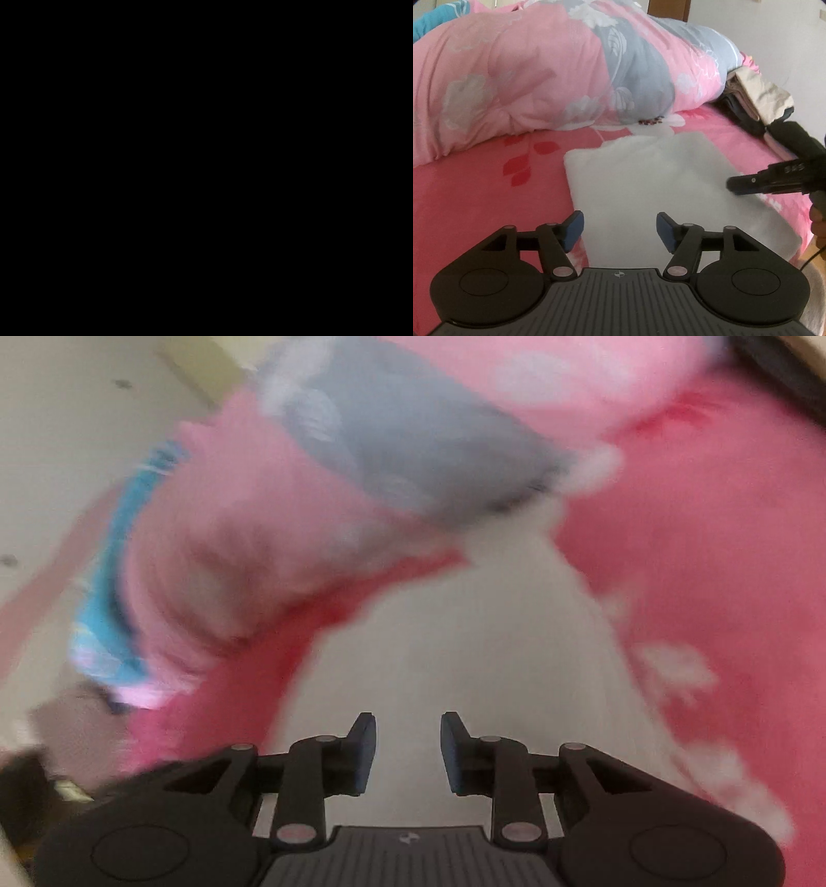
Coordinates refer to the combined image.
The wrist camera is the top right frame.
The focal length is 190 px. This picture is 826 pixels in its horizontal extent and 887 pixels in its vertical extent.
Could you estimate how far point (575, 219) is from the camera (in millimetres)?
118

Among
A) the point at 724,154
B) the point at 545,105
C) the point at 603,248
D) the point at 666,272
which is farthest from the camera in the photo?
the point at 724,154

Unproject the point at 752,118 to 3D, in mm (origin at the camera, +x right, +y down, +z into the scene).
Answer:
(389, -152, 457)

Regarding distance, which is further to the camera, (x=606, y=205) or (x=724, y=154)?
(x=724, y=154)

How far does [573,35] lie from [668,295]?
1.063 ft

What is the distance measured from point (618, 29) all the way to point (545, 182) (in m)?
0.288

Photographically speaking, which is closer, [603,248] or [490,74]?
[603,248]

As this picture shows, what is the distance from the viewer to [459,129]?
9.35 inches

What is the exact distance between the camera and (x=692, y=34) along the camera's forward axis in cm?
42.9

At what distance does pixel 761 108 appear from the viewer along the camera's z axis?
41.8 cm

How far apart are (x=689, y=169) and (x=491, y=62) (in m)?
0.319

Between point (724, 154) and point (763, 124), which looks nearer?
point (724, 154)

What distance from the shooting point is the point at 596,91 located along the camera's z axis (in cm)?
31.3

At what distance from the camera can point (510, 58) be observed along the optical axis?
0.207m

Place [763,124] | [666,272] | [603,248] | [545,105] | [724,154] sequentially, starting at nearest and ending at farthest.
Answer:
[666,272]
[603,248]
[545,105]
[724,154]
[763,124]

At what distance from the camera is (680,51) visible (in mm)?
379

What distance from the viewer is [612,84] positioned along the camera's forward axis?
0.314 m

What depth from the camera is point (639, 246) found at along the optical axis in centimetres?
16.1

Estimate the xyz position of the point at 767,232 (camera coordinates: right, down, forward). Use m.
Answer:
(0.179, 0.076, 0.177)

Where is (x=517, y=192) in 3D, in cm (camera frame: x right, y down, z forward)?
(-13.5, 2.8, 22.8)

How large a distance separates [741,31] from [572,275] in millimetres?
1841

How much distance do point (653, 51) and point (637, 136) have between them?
18.1cm

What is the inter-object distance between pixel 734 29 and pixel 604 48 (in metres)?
1.628
